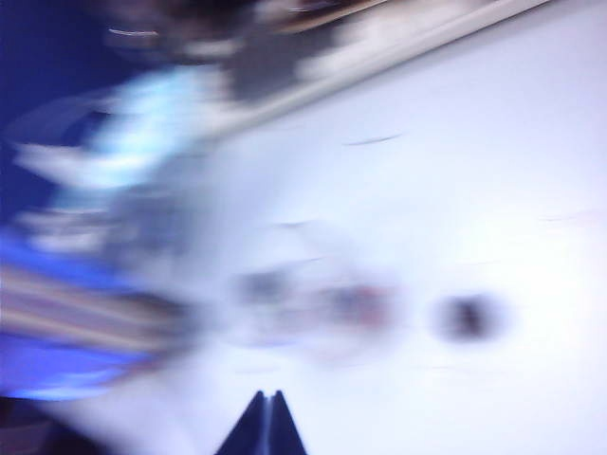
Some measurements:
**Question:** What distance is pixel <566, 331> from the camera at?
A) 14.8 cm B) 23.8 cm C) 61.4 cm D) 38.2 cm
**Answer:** B)

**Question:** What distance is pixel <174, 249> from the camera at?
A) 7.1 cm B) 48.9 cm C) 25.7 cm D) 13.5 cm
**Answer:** B)

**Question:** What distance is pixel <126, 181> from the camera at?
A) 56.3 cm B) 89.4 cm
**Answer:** A)

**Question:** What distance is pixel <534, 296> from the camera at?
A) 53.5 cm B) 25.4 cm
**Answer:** B)

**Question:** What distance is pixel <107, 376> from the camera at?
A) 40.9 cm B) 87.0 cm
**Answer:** A)

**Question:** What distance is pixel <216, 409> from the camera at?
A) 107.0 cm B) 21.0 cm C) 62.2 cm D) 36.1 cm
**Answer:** D)

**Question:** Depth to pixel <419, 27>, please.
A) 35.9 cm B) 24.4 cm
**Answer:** A)

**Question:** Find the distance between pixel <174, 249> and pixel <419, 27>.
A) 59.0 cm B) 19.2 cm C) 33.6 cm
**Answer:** C)

